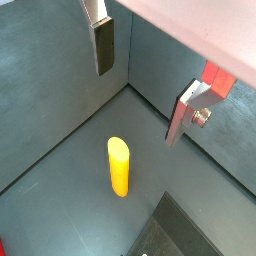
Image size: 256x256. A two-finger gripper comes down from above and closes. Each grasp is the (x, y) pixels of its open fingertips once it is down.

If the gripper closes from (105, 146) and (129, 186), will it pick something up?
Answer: Yes

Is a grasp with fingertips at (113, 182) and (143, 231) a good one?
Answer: No

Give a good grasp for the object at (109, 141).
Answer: [[107, 144], [131, 184]]

